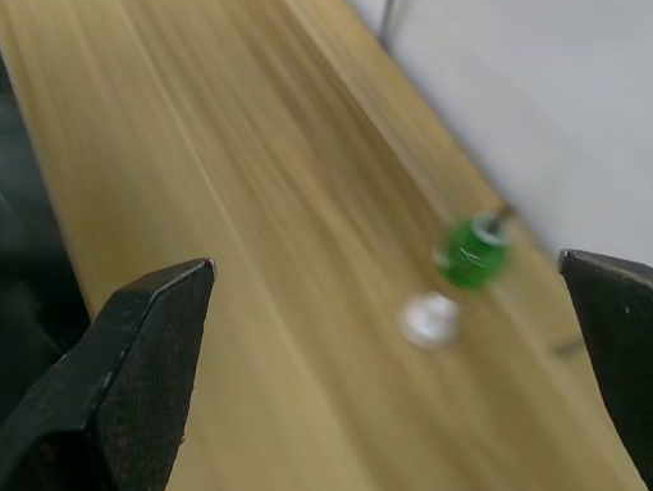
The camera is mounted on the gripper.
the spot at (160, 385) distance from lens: 77 millimetres.
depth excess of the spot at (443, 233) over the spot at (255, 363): 58 millimetres.
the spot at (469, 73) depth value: 375 millimetres.
